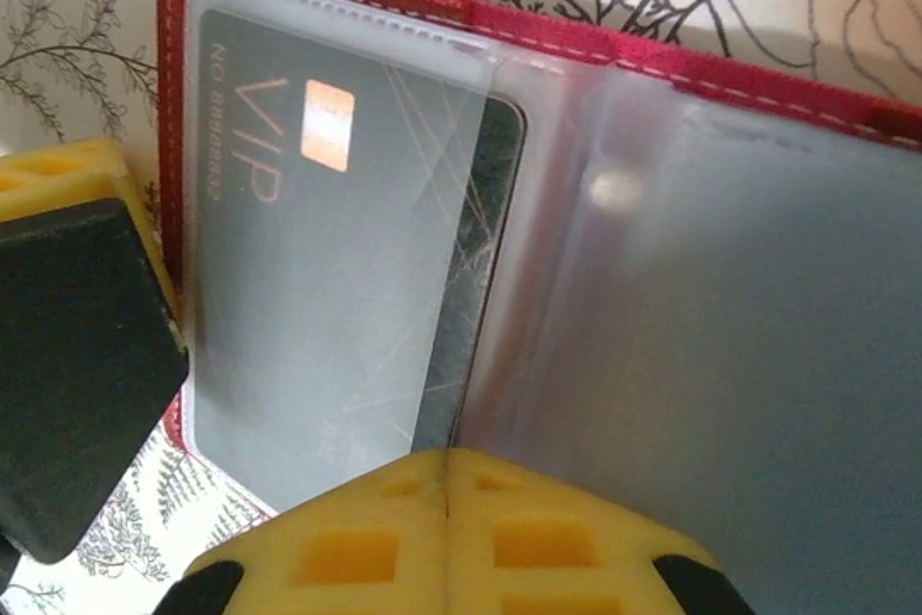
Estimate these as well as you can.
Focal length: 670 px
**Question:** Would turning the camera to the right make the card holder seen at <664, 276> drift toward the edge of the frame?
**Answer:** No.

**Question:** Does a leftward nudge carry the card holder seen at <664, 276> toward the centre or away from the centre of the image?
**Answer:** Toward the centre.

